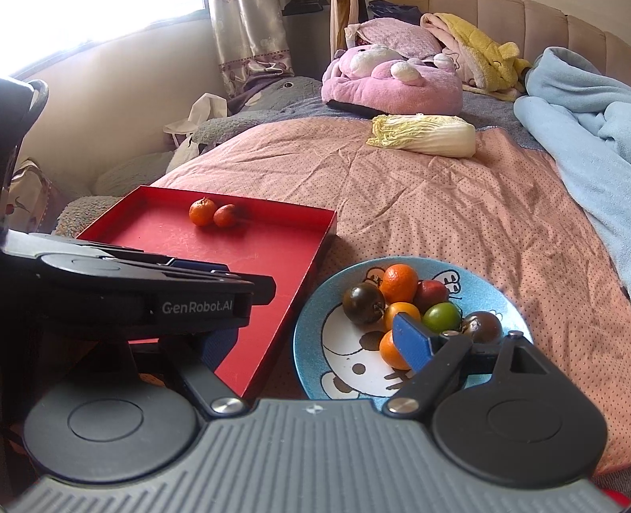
(1) Okay, how far behind the blue cartoon plate @ (x=316, y=344) does the napa cabbage @ (x=423, y=134) sit?
Solution: Roughly 23.7 centimeters.
(2) Along the viewing direction, how far away is pixel (x=157, y=155)?
Solution: Roughly 112.5 centimeters.
(3) how far past the red tray @ (x=252, y=252) is pixel (x=79, y=148), depth-wise
Solution: Roughly 56.9 centimeters.
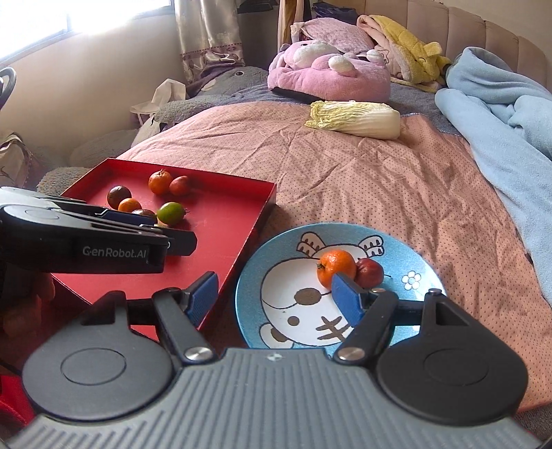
(4) Along the viewing direction, how far away is the cartoon plate @ (x=276, y=256)?
Solution: Roughly 27.1 centimeters.
(5) how far past pixel (x=146, y=309) is pixel (x=468, y=210), depth-wise
Solution: Roughly 24.8 centimeters.
